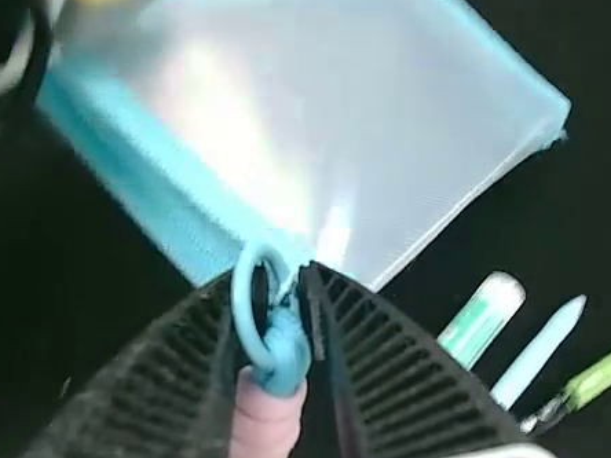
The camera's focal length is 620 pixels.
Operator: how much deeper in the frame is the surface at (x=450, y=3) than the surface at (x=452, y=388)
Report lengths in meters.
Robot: about 0.231 m
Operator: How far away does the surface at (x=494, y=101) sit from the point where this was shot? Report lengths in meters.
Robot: about 0.324 m
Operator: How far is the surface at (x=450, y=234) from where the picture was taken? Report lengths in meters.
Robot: about 0.303 m
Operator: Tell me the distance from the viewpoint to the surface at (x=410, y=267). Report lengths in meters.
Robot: about 0.293 m
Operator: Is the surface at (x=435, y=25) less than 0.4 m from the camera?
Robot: yes
